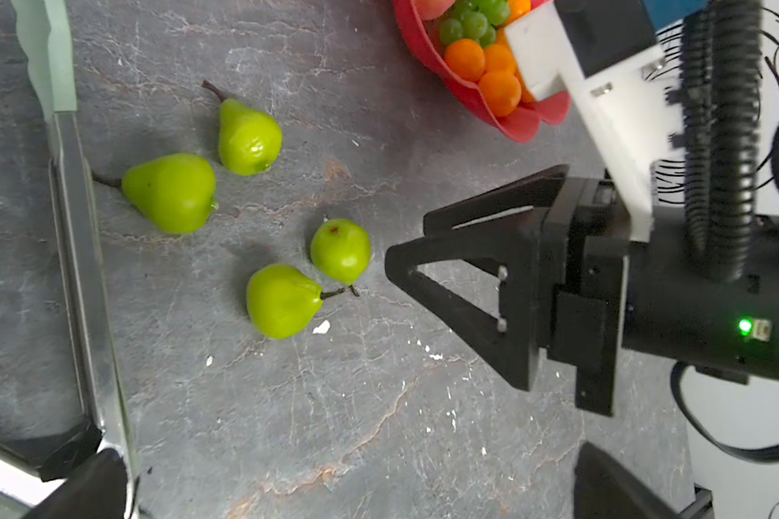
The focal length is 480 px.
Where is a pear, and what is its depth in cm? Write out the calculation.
Location: (250, 132)
Endpoints: (220, 130), (272, 117)
Apparent span = sqrt((272 - 220)**2 + (130 - 117)**2) = 54 px
True span ~ 2.3 cm
Depth = focal length * true span / apparent span = 480 * 2.3 / 54 = 20.4 cm
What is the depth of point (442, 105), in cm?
36.4
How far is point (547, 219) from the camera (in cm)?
17.7
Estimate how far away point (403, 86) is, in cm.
33.5
